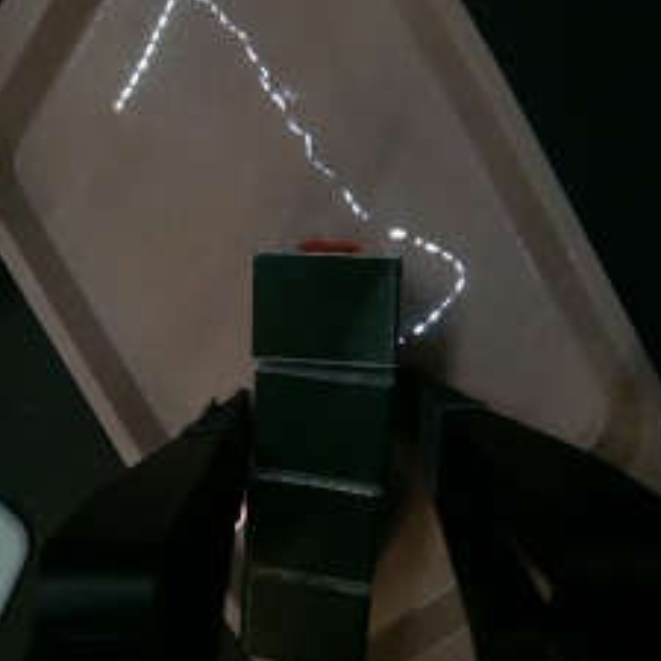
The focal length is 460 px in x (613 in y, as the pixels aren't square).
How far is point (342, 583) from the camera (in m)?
0.121
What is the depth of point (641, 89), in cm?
14.0
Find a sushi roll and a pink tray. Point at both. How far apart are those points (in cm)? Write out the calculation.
Sushi roll: pixel (327, 503), depth ≈ 12.0 cm
Pink tray: pixel (107, 151), depth ≈ 16.2 cm
Offset in the image plane ≈ 11.3 cm
Depth offset = 16.2 − 12.0 = 4.2 cm
Distance = √(offset in the image plane² + depth offset²) = √(11.3² + 4.2²) = 12.1 cm
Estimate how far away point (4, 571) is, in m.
0.185
